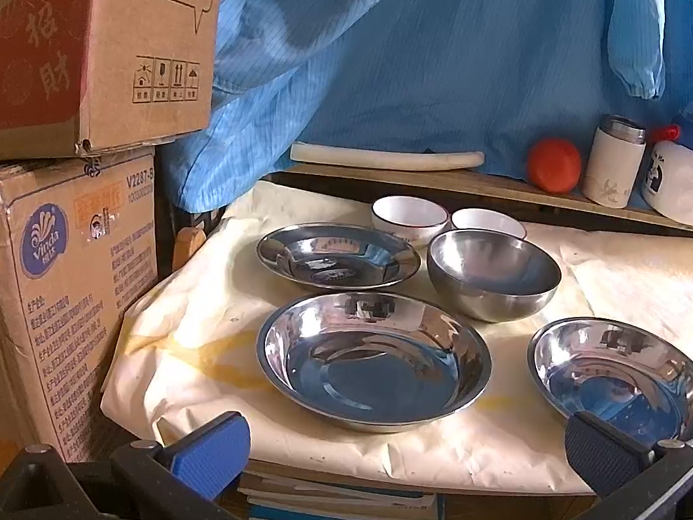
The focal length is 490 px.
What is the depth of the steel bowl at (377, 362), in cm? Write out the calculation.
Physical size ~ 16.3 cm
Edges: (257, 356), (490, 368)
Apparent size = sqrt((490 - 257)**2 + (368 - 356)**2) = 233 px
Depth = focal length * physical size / apparent size = 490 * 16.3 / 233 = 34.3 cm
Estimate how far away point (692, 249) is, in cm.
60.5
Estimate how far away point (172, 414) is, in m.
0.270
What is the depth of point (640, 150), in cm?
54.5
